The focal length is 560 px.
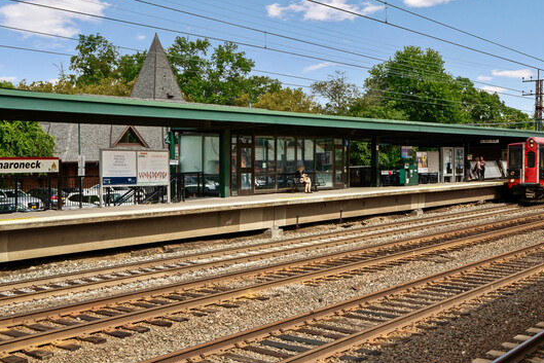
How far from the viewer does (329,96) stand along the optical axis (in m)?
67.4

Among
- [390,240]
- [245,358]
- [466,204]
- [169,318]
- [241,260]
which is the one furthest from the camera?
[466,204]

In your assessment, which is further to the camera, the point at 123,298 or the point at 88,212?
the point at 88,212

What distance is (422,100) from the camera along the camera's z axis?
7134 centimetres

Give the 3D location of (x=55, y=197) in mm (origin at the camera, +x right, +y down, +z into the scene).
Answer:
(-6406, 484, 16482)

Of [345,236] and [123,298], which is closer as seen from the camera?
[123,298]

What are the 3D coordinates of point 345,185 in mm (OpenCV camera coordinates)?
(3387, 189, 26031)

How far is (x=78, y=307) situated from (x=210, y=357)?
306cm

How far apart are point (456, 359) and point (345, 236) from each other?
1119 centimetres

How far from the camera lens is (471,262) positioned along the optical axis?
1229cm

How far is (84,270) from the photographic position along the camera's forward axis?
1179 centimetres

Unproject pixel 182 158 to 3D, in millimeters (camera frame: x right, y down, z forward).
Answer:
(-3464, -877, 21638)

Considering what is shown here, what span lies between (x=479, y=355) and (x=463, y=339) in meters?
0.63

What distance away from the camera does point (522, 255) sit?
531 inches

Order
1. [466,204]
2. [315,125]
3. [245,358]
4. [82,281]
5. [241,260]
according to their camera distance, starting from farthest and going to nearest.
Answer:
1. [466,204]
2. [315,125]
3. [241,260]
4. [82,281]
5. [245,358]

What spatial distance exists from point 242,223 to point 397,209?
9.28 meters

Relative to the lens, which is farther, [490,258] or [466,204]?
[466,204]

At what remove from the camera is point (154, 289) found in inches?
379

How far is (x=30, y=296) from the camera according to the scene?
9.55 m

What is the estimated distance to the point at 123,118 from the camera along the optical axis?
16575 mm

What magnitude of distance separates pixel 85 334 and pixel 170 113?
9420 mm

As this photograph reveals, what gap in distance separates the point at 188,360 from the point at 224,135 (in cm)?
1442

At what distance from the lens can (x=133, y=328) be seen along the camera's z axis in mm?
7652
